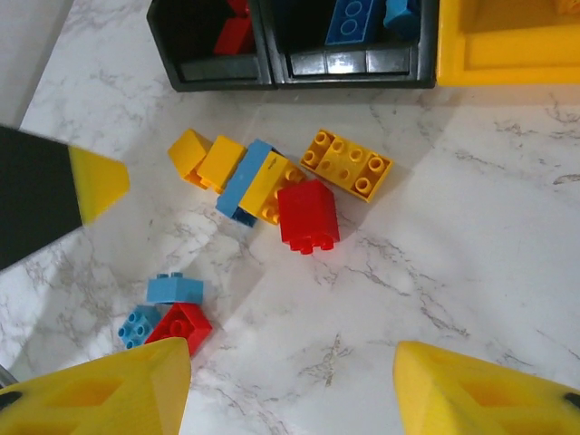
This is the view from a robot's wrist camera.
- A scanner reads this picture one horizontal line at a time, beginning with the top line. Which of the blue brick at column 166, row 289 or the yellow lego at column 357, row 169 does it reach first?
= the yellow lego
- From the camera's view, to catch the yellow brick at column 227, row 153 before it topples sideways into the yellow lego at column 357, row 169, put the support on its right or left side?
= right
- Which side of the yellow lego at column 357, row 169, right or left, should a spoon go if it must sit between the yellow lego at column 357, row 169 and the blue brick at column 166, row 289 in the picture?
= left
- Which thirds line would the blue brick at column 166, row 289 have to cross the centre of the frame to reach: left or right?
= right
